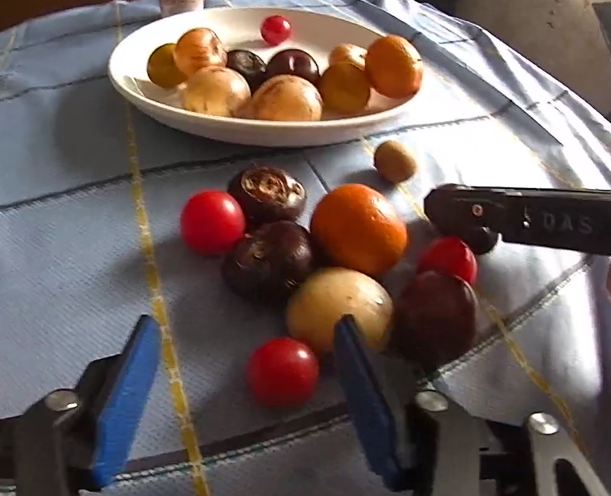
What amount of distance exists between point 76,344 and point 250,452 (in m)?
0.09

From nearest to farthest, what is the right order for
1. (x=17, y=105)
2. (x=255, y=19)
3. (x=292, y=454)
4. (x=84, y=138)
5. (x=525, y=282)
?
(x=292, y=454)
(x=525, y=282)
(x=84, y=138)
(x=17, y=105)
(x=255, y=19)

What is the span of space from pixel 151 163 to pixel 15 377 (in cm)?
15.2

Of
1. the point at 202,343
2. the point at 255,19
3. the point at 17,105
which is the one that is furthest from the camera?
the point at 255,19

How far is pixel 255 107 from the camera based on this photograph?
23.6 cm

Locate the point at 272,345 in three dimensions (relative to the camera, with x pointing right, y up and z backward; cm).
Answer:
(-1.2, -3.6, -14.4)

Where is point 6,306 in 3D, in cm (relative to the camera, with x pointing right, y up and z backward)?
(-14.4, -3.2, -15.3)

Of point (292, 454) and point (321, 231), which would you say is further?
point (321, 231)

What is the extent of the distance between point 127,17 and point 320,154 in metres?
0.38

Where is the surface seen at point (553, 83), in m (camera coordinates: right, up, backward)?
(0.325, 0.198, -0.403)

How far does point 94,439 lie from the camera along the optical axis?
0.209 feet

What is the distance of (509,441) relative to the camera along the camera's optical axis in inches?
2.73

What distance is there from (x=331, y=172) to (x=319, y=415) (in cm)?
15.1

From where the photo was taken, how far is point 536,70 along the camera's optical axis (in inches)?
16.49

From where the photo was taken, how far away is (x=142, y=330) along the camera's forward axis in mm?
101

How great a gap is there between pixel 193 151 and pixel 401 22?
38.0 centimetres

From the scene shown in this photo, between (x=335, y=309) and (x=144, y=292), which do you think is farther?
(x=144, y=292)

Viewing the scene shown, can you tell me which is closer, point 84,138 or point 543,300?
point 543,300

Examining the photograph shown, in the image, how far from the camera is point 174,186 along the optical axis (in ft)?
0.72

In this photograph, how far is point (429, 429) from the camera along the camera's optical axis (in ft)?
0.23

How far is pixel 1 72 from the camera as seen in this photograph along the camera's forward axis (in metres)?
0.31

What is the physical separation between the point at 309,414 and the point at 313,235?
0.253ft

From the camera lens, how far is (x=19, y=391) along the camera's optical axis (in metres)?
0.13
